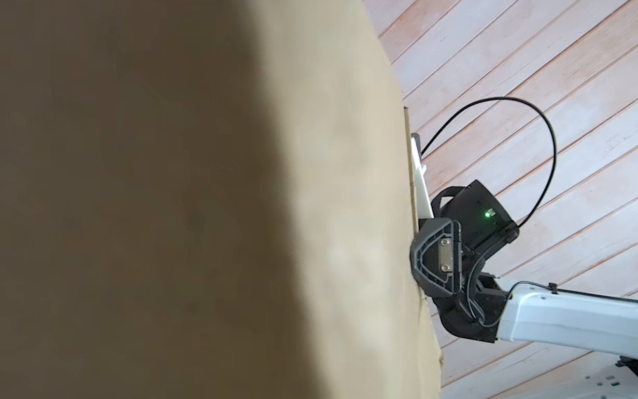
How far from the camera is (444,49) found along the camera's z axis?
0.74 m

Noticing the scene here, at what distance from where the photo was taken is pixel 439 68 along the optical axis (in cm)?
74.8

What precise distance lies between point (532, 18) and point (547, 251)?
0.42 meters

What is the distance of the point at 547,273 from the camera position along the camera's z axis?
0.75 m

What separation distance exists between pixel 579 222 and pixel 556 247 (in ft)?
0.19

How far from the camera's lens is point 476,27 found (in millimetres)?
729

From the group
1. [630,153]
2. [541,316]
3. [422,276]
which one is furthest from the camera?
[630,153]

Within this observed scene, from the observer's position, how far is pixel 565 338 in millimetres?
404

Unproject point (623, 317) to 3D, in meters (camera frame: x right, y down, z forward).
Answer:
(0.324, 0.120, 0.395)

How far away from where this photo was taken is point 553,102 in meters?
0.72

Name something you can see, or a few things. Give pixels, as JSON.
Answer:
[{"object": "box wall", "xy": [124, 215]}]

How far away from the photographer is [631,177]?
2.334 feet

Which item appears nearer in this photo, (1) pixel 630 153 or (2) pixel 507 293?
(2) pixel 507 293

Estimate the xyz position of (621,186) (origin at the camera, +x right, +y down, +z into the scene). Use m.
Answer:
(0.562, -0.017, 0.715)

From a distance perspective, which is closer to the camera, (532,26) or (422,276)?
(422,276)

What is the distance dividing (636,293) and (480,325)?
0.55 metres

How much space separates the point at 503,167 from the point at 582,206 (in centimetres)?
16.1

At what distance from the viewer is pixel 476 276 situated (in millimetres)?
411
